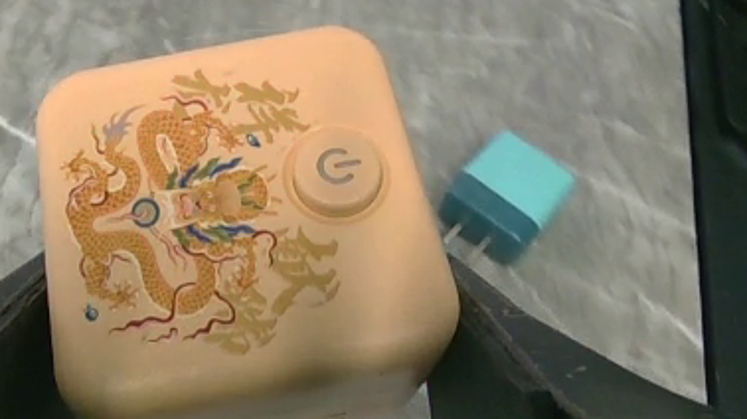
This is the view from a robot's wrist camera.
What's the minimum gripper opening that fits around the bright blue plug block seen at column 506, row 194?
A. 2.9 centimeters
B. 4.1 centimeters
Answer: B
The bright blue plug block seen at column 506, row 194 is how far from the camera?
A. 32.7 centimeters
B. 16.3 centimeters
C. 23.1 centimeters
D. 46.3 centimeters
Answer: A
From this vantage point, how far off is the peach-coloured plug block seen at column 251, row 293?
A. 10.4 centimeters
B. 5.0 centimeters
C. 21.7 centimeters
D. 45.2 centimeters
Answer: A
